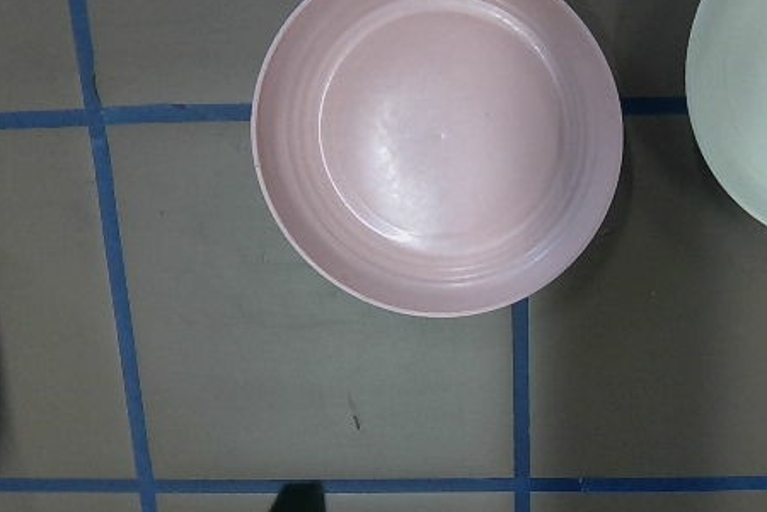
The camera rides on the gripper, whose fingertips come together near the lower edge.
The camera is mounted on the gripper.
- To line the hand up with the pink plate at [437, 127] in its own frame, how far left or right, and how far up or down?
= 5.1 cm left / 7.2 cm up
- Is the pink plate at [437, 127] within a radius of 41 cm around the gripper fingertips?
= yes
